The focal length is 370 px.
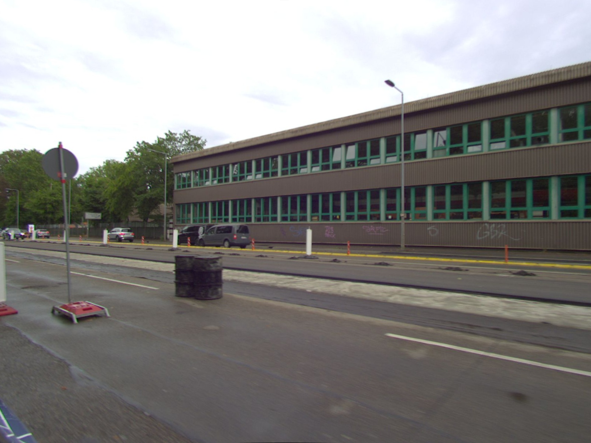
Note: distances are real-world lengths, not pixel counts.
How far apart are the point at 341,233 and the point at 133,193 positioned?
3271 centimetres

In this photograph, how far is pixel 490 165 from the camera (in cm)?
2374

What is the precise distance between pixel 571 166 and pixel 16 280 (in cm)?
2667

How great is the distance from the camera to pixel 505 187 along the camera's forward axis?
2337cm

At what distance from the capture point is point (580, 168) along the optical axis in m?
20.9

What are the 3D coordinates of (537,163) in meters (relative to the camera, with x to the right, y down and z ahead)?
(14.30, -3.34, 22.17)

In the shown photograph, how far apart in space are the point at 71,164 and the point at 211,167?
118 feet

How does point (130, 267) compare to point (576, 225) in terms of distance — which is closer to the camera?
point (130, 267)

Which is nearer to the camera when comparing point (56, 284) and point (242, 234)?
point (56, 284)

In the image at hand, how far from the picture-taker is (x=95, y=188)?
2471 inches

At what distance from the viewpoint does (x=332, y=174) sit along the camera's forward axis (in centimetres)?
3142

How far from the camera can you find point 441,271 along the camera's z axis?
1128 cm

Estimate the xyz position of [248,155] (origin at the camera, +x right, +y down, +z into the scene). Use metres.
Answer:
(-4.92, -6.72, 38.21)

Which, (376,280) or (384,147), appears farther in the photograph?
(384,147)

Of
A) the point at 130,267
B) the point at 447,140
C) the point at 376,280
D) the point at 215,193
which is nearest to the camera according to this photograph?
the point at 376,280

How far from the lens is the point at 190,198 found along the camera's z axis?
44.7m

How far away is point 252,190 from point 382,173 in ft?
47.2

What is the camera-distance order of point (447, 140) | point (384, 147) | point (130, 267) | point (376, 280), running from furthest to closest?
1. point (447, 140)
2. point (384, 147)
3. point (130, 267)
4. point (376, 280)

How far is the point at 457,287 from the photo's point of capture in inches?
346

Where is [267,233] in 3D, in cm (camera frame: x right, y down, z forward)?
(-275, 119, 3615)

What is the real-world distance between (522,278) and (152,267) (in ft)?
42.2

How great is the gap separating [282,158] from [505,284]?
93.8 ft

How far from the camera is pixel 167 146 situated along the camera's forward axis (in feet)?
161
